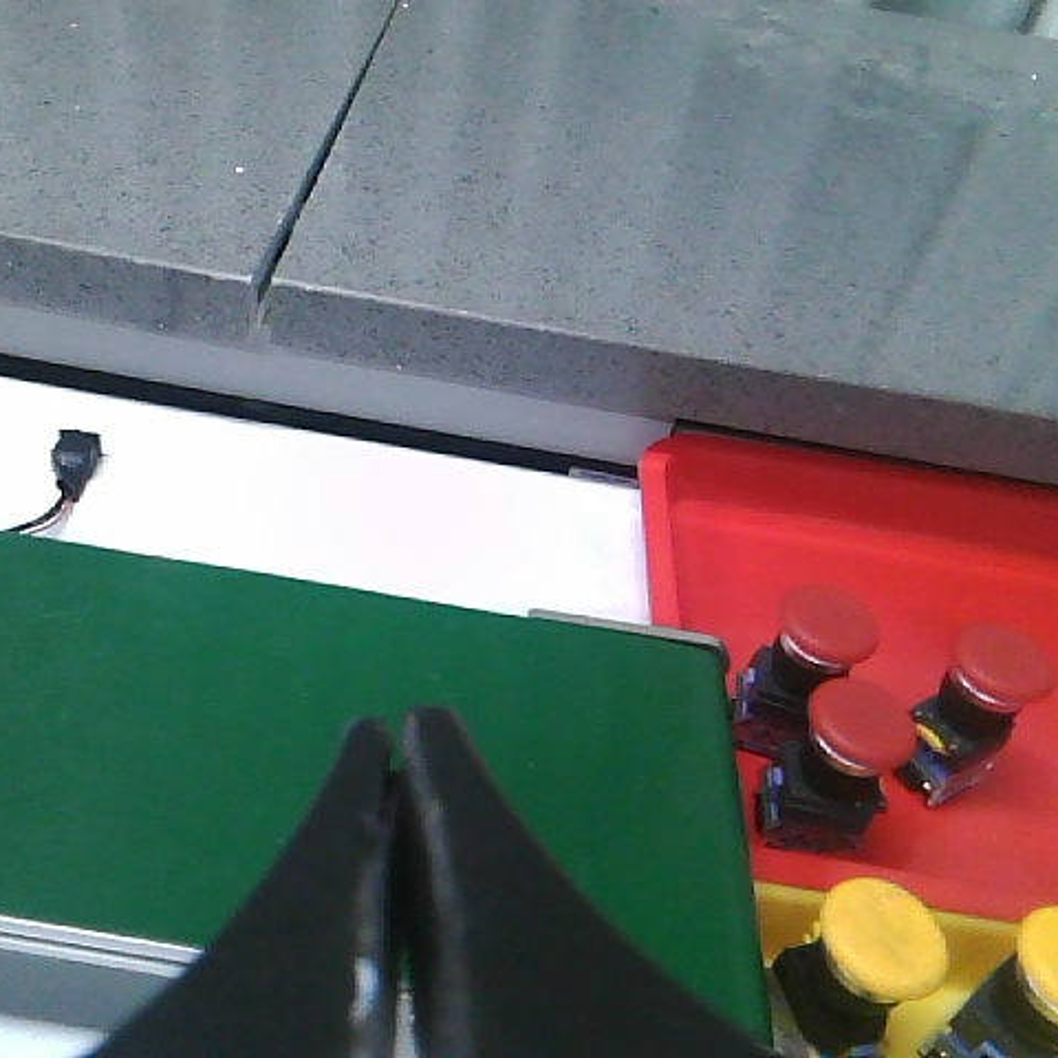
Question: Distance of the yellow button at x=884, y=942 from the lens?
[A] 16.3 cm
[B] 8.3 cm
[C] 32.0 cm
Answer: C

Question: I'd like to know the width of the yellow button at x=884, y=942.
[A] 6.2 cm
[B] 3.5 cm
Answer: B

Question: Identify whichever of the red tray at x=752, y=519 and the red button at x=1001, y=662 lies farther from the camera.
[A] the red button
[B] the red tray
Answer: B

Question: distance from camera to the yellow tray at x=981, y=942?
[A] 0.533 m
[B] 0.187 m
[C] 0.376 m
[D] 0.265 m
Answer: C

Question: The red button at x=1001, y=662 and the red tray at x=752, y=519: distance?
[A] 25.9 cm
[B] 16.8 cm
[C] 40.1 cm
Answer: B

